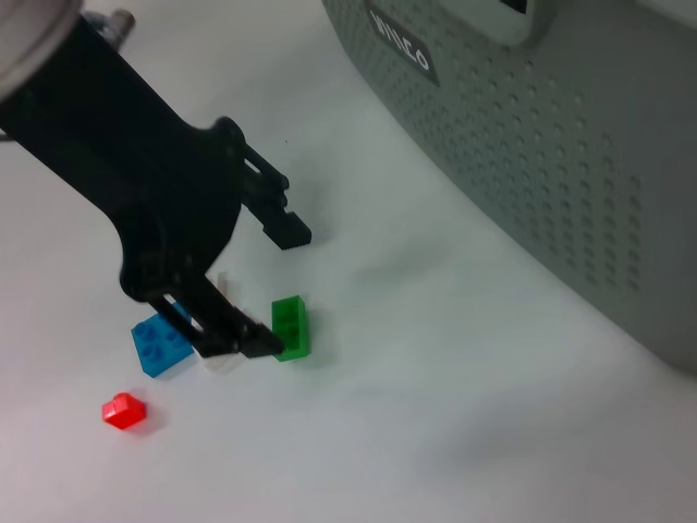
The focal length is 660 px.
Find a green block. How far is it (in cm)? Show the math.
Location: (291, 328)
Edge pixels: (287, 297), (294, 359)
Size in pixels = sqrt((294 - 287)**2 + (359 - 297)**2) = 62 px
Real size ~ 3.3 cm
Depth = focal length * real size / size in pixels = 660 * 3.3 / 62 = 35.1 cm
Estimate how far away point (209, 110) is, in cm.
46.1
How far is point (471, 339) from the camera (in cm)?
31.0
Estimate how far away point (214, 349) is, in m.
0.27
